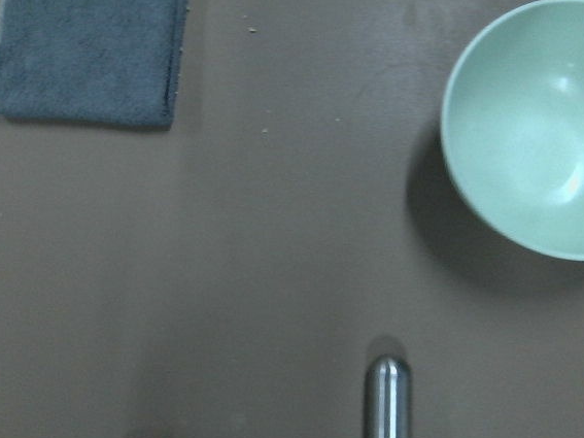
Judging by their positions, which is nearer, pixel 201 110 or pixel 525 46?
pixel 525 46

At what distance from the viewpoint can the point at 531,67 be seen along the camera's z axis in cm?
27.5

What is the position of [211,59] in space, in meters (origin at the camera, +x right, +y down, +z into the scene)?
(-0.052, -0.104, 0.313)

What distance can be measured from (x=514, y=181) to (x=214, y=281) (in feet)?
0.634

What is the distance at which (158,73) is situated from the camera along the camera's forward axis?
0.302 m

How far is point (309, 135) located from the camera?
303 millimetres

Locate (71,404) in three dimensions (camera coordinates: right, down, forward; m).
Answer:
(-0.139, 0.117, 0.303)

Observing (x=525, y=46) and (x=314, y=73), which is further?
(x=314, y=73)

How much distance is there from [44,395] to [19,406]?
0.061 ft

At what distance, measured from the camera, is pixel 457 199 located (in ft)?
0.955

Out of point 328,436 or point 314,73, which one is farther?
point 314,73

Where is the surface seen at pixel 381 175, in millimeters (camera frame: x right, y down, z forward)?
(56, -27, 296)

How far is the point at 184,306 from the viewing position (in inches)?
11.86

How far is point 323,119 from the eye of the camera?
0.303 m

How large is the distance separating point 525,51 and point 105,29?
10.17 inches

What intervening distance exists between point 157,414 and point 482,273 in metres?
0.218

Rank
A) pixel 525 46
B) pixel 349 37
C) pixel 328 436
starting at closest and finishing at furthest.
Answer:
pixel 525 46 < pixel 328 436 < pixel 349 37

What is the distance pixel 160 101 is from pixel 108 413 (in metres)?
0.198

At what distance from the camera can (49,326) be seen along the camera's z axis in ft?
1.012

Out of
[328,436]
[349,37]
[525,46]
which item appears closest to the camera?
[525,46]

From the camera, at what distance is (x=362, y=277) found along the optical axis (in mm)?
292

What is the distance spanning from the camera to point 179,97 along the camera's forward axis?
0.313 m

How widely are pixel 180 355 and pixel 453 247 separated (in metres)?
0.181
